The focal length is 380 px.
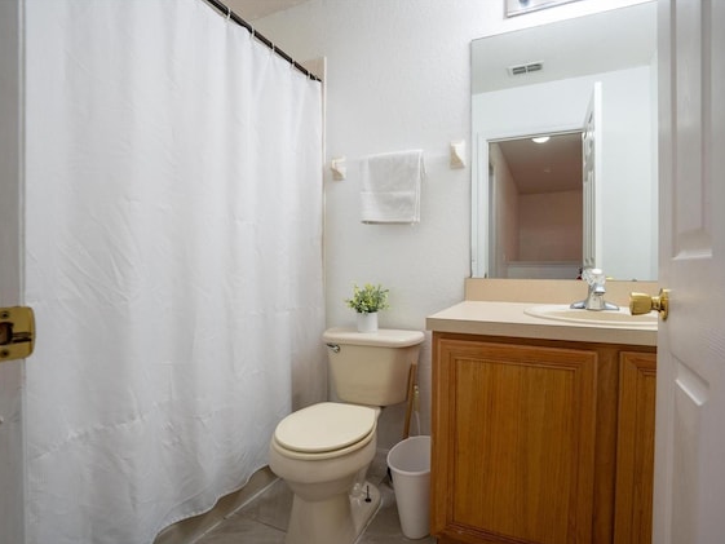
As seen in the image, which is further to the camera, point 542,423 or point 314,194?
point 314,194

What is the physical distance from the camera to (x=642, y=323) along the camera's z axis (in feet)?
3.53

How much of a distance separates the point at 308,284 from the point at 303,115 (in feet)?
2.72

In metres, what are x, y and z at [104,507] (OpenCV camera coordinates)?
(-0.73, 0.66, 1.10)

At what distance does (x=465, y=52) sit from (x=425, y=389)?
61.8 inches

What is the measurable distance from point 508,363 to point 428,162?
3.38ft

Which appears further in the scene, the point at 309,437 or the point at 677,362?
the point at 309,437

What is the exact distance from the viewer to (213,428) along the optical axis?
1.39 metres

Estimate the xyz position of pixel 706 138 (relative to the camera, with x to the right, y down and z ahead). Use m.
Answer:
(0.44, -0.17, 0.47)

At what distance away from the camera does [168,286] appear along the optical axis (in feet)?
4.11

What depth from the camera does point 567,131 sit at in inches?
61.1

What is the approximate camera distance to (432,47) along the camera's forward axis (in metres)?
1.76

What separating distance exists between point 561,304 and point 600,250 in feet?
0.86

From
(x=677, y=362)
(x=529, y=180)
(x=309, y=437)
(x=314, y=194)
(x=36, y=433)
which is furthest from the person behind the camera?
(x=314, y=194)

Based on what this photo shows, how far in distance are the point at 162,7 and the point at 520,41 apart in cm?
137

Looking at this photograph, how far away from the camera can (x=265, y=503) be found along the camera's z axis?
164 cm

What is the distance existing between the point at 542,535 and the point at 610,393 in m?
0.48

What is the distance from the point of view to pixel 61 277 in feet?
3.28

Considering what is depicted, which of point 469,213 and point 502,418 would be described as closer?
point 502,418

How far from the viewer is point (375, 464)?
1887 millimetres

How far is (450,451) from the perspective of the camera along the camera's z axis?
3.98 ft

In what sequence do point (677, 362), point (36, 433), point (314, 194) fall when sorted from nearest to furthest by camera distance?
1. point (677, 362)
2. point (36, 433)
3. point (314, 194)

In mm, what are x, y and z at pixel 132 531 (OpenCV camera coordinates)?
(-677, 768, 1148)
